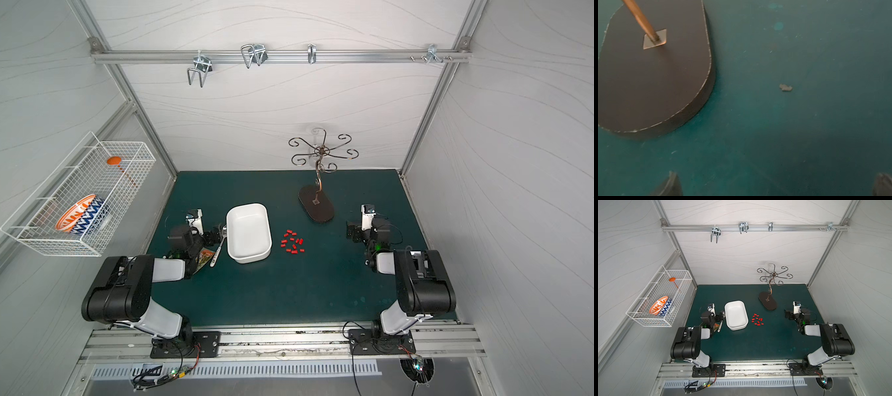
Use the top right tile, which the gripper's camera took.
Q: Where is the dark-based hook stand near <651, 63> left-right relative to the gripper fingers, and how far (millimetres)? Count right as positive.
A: -136
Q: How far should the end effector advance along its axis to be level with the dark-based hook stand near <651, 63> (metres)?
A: 0.139
